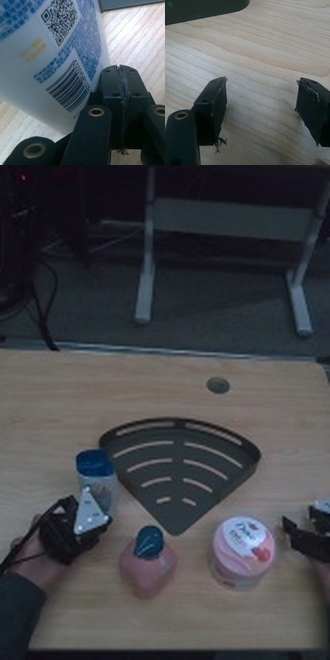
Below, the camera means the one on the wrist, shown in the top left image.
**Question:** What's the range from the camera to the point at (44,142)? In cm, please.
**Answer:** approx. 6.3 cm

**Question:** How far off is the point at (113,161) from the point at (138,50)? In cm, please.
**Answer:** approx. 7.1 cm

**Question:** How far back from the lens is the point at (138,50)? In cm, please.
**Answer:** approx. 12.2 cm

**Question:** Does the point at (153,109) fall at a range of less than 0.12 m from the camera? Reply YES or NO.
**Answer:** YES

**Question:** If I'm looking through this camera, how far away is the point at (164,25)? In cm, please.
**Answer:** approx. 12.4 cm

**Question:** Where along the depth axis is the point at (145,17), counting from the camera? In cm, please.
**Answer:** approx. 13.2 cm

